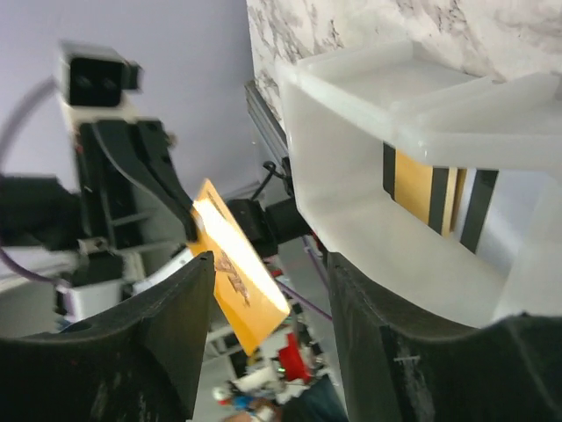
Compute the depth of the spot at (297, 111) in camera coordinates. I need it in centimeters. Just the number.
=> 23.1
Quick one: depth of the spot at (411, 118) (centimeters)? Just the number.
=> 12.0
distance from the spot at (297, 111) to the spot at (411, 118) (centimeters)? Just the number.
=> 12.2
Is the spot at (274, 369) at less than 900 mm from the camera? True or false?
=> False
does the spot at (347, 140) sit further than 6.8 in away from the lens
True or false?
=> True
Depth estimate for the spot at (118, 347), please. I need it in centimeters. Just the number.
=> 6.3
